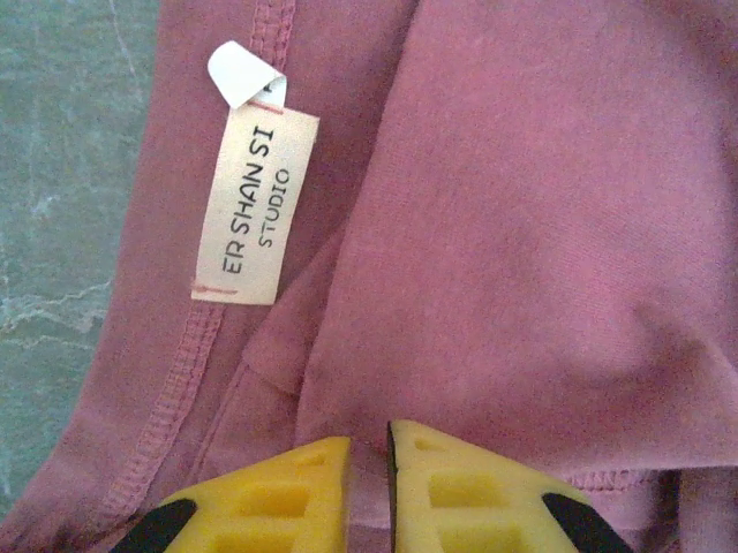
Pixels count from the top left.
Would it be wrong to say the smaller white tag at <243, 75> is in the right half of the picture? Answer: yes
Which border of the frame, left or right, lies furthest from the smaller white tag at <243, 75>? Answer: right
